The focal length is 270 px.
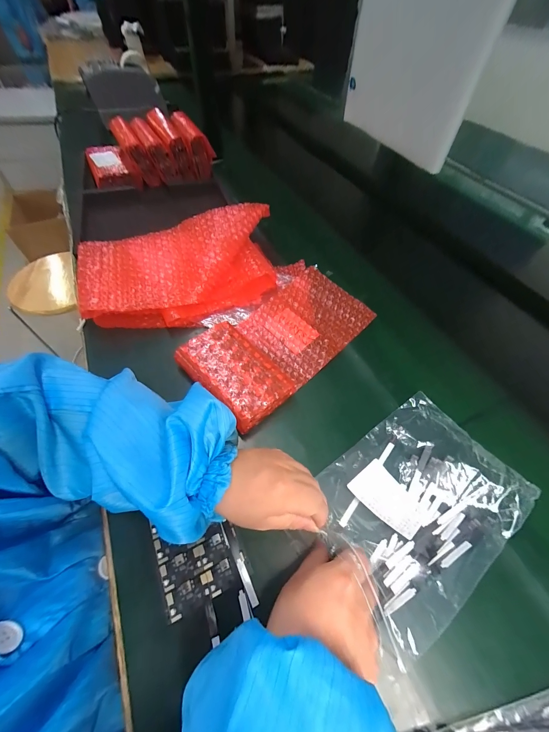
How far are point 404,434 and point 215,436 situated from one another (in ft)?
0.749

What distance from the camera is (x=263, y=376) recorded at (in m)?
0.341

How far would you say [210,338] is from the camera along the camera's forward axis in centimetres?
37.1

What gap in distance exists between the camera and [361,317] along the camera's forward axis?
42.5 cm

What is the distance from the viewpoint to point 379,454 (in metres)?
0.314

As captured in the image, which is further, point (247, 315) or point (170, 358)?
point (247, 315)

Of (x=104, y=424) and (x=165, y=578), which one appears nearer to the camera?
(x=104, y=424)

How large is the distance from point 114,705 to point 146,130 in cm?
90.8

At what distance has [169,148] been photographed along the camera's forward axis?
0.577 metres

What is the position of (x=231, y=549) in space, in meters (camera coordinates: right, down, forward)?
(-0.040, 0.174, 0.259)

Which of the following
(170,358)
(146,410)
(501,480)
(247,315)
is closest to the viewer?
(146,410)

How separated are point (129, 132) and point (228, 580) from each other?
87.4 cm

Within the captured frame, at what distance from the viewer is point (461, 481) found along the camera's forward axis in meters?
0.290

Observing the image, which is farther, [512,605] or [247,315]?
[247,315]

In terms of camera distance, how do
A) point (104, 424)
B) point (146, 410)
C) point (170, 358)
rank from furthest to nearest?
1. point (170, 358)
2. point (146, 410)
3. point (104, 424)

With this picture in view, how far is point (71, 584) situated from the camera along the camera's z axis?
0.217 metres

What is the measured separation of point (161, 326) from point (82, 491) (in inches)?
10.37

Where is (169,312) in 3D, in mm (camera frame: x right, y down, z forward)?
(-153, -78, 398)

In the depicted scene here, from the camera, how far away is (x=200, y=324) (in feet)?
1.378

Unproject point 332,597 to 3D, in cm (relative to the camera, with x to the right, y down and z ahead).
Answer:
(4.1, 16.2, 19.2)

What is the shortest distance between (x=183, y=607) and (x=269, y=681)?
132 mm

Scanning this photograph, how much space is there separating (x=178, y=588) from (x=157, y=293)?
35.7 centimetres

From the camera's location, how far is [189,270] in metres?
0.416
